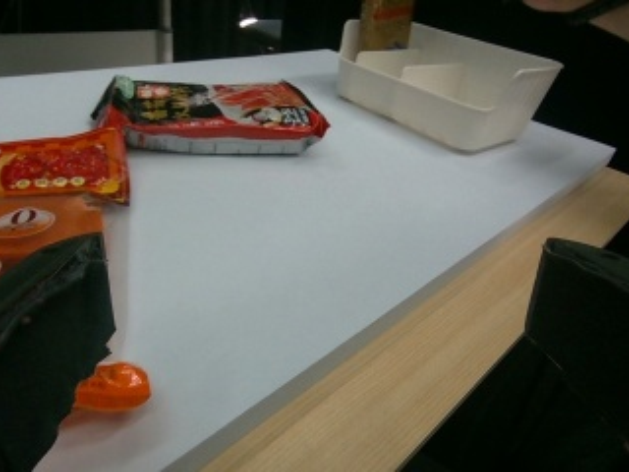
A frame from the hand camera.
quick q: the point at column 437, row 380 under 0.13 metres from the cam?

no

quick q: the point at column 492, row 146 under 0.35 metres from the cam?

no

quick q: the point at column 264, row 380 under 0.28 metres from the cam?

yes

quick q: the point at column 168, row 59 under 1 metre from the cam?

no

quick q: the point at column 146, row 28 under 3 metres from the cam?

yes

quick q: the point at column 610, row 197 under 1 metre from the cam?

yes

